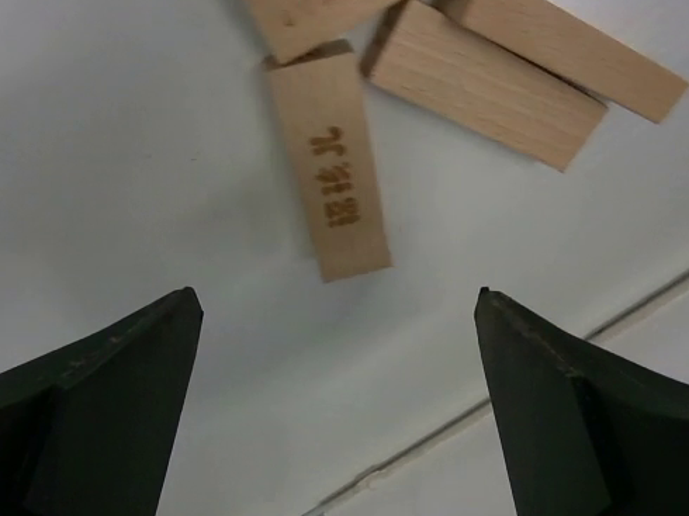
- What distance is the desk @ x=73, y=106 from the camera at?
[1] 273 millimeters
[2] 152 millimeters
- [2]
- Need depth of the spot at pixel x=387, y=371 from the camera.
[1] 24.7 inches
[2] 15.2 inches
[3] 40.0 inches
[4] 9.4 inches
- [4]
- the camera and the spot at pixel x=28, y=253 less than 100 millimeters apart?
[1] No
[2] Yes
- [1]
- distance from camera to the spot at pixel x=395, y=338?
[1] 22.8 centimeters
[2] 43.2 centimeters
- [1]
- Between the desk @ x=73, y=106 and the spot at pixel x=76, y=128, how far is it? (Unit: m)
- 0.007 meters.
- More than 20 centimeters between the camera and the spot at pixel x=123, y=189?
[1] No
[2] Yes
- [1]
